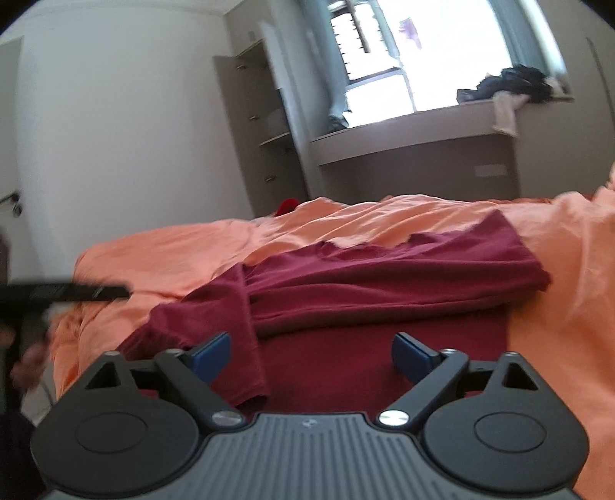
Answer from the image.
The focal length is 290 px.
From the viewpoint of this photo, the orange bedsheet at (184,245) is 0.85 metres away.
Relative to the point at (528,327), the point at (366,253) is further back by 0.25 metres.
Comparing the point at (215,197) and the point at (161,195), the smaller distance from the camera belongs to the point at (161,195).
